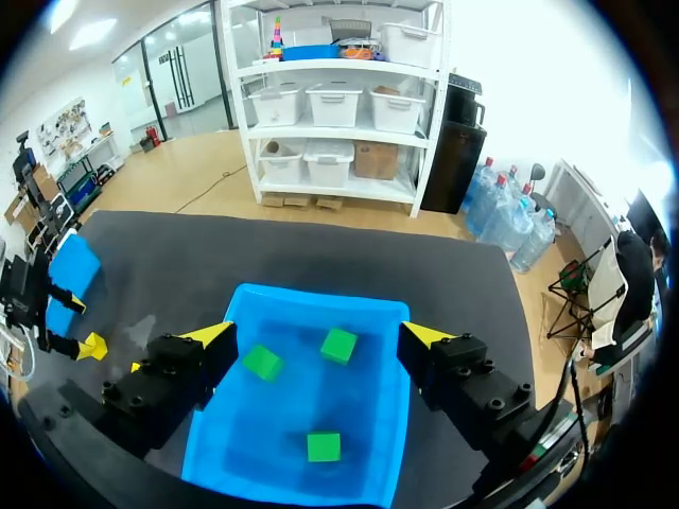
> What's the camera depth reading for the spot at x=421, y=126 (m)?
That's 1.139 metres.
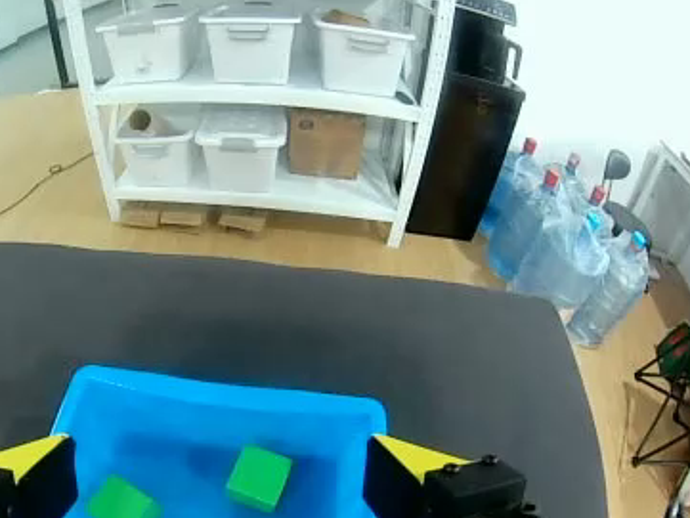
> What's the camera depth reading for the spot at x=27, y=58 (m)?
That's 2.255 metres.
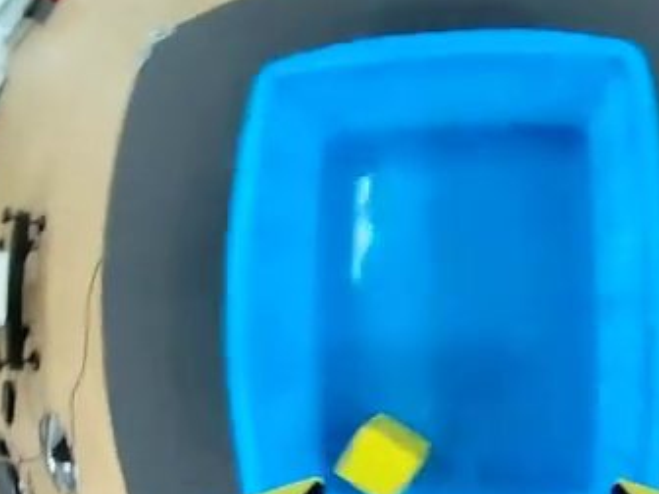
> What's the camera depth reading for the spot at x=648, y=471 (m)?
That's 0.096 metres.
